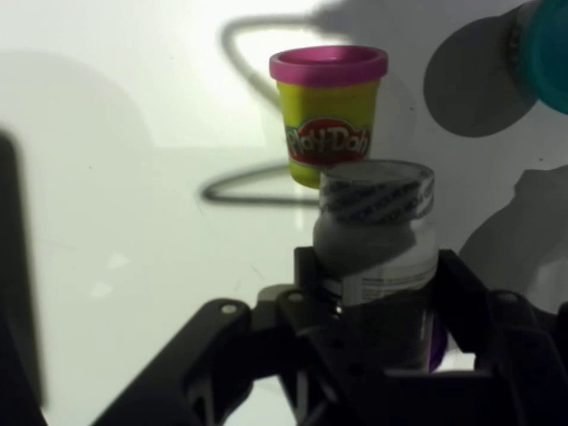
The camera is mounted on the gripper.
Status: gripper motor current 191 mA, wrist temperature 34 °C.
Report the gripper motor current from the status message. The gripper motor current is 191 mA.
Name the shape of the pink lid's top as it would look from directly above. Round
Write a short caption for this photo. Gripper holding a sealed bottle near a Play-Doh tub
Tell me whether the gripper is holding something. Yes, it is.
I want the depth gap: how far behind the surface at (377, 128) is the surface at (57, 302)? 8 cm.
